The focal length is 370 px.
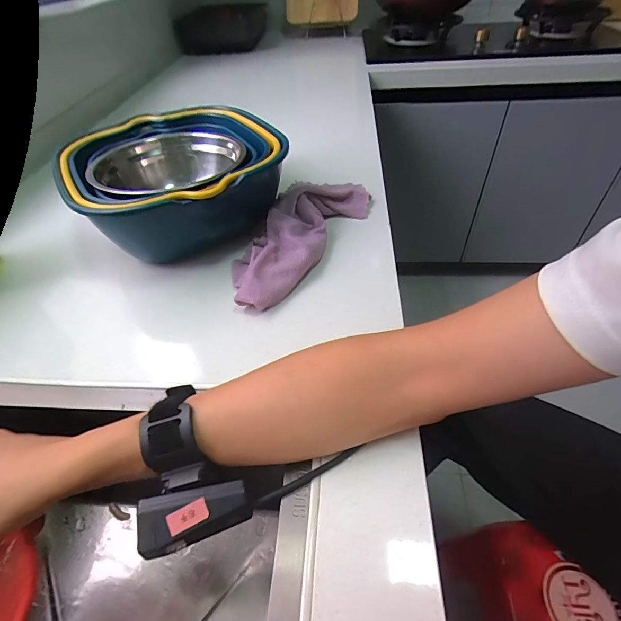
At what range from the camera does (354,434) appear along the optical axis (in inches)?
9.72

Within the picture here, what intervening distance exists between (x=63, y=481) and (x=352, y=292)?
284mm

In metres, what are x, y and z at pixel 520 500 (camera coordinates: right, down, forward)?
(0.266, 0.240, 0.463)

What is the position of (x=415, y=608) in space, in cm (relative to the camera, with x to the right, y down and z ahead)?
(5.9, 16.7, 20.5)

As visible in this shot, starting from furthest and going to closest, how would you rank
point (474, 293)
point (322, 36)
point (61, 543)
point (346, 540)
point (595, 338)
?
point (474, 293) → point (322, 36) → point (61, 543) → point (346, 540) → point (595, 338)

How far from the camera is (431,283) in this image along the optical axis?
1.558 metres

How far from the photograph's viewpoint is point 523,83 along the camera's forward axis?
3.341 ft

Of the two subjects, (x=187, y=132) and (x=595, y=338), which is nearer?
(x=595, y=338)

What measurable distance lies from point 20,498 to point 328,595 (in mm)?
198

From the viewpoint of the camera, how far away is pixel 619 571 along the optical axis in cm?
41.0

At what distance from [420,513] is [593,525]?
0.345 meters

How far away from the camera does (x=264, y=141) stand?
1.422 ft

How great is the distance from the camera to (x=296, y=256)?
388mm

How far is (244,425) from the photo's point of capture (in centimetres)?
23.7

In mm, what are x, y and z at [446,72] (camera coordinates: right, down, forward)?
(373, -649, 1000)

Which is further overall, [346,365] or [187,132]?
[187,132]

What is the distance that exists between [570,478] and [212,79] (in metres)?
1.492

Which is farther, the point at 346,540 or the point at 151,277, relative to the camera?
the point at 151,277

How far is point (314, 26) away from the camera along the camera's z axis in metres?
1.311

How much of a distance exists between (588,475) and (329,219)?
0.439 meters

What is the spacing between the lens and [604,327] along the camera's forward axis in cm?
16.3

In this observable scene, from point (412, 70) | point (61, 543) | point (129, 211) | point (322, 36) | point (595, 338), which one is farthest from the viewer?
point (322, 36)

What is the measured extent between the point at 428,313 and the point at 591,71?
3.074 feet
